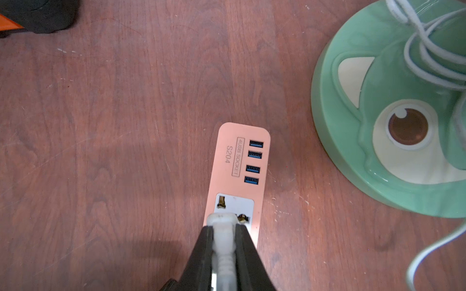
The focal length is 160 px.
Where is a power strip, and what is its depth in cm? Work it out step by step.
Pixel: (237, 187)
Endpoints: (210, 179), (264, 187)
Size in pixels = √((264 - 210)² + (187 - 179)²) = 55 px
True size ≈ 6.0 cm
Depth = focal length · true size / size in pixels = 160 · 6.0 / 55 = 17.5 cm
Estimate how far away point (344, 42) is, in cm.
17.8
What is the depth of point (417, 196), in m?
0.154
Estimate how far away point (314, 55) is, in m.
0.203
